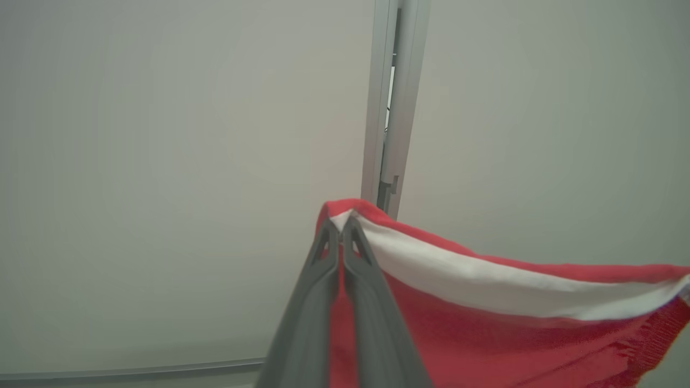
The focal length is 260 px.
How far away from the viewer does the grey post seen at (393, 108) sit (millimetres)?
Its depth is about 396 mm.

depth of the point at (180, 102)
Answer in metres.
0.33 m.

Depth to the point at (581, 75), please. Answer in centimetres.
Somewhere near 43 cm.

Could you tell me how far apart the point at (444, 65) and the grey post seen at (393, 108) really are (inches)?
Looks like 4 in.

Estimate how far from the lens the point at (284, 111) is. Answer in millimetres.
I'd estimate 361 mm.

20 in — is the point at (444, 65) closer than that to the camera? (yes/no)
yes

